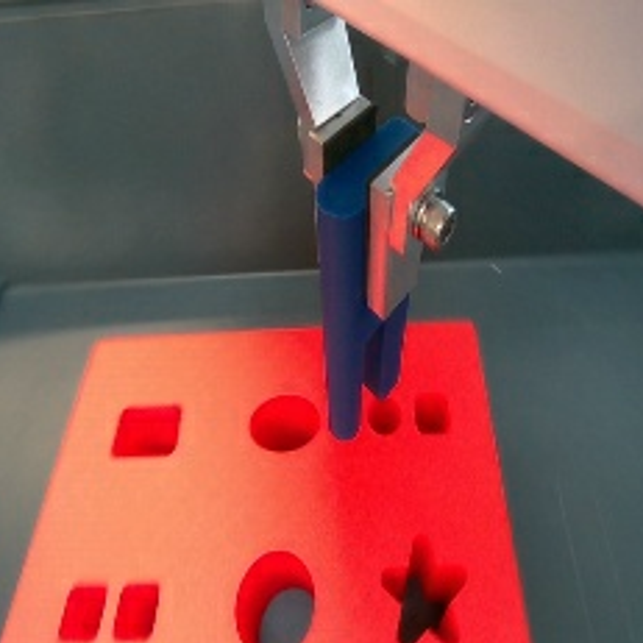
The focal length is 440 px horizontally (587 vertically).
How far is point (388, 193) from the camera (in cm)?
11.4
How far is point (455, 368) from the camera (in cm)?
24.2
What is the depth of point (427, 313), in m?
0.324
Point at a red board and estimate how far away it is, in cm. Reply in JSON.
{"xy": [199, 480], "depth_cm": 21.9}
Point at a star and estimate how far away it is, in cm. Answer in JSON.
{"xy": [427, 591], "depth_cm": 20.9}
